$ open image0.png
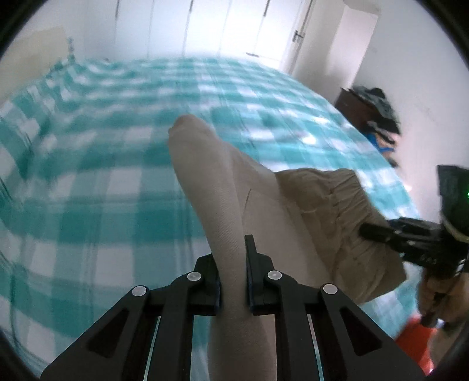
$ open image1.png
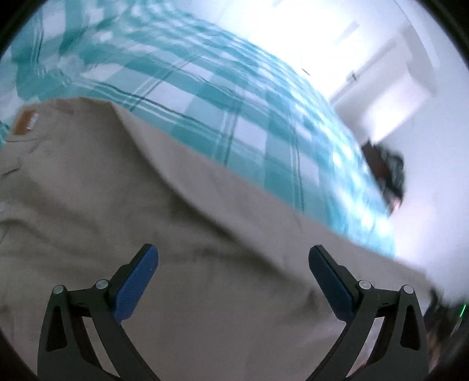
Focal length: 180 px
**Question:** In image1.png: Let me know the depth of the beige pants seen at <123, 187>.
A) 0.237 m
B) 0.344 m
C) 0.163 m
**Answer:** C)

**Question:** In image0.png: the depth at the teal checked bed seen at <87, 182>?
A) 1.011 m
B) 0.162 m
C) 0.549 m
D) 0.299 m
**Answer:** D)

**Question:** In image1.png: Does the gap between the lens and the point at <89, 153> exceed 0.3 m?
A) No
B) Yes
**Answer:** A)

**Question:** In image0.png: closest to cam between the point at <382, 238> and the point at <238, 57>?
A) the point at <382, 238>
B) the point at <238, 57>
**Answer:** A)

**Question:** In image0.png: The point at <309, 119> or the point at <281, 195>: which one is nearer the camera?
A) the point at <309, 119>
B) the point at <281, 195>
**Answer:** B)

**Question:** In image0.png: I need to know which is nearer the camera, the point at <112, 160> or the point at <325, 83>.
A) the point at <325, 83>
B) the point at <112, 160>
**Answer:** B)

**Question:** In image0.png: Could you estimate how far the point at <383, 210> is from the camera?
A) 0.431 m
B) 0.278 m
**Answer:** A)

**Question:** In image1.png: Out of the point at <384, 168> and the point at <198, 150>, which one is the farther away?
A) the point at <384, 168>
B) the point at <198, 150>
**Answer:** A)

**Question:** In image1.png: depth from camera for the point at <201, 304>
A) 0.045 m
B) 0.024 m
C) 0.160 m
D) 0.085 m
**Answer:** C)

